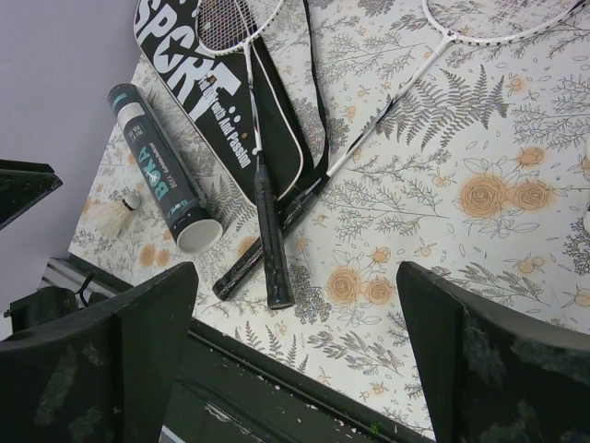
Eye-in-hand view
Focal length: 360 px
If the camera panned right, would the white feather shuttlecock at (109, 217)'s distance from the centre of the view grow? Answer: Yes.
If someone behind the camera can't find the white feather shuttlecock, should I say check to the right or left of the black racket handle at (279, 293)? Answer: Left.
If this photo were flipped horizontally, which side would the black cylindrical tube be on, left or right? Answer: Right.
In photo terms, if a rope tied to the black cylindrical tube is pulled rightwards, does the black cylindrical tube move away from the centre or toward the centre? Answer: Toward the centre.
Moving the black racket handle and the white feather shuttlecock only sideways so that one eclipses the other as seen from the camera, which does the eclipsing, the black racket handle or the white feather shuttlecock? Answer: The black racket handle.
In a re-render with exponential distance fog, which would show stronger contrast, the black racket handle or the white feather shuttlecock? Answer: The black racket handle.
